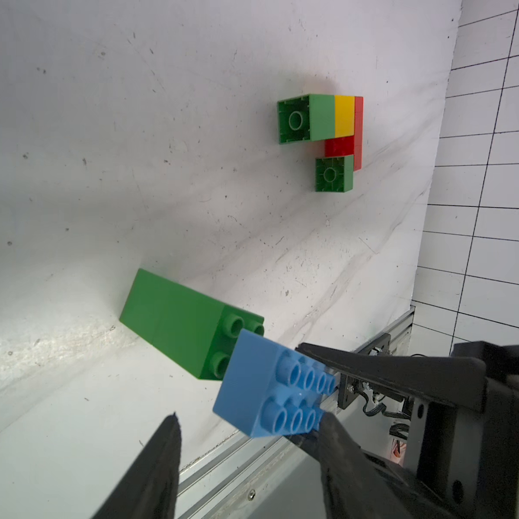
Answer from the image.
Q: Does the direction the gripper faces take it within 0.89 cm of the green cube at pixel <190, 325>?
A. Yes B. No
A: B
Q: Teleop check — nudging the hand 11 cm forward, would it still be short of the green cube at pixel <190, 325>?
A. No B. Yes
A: A
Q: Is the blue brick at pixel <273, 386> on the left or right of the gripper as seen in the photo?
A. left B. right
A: B
